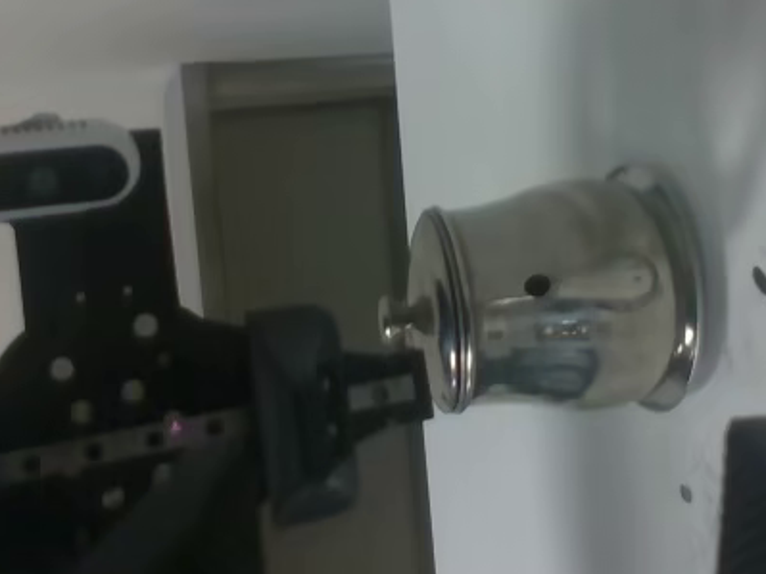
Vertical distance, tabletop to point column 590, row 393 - 4.7 cm
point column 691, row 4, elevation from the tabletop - 0.0 cm
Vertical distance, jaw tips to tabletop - 17.3 cm
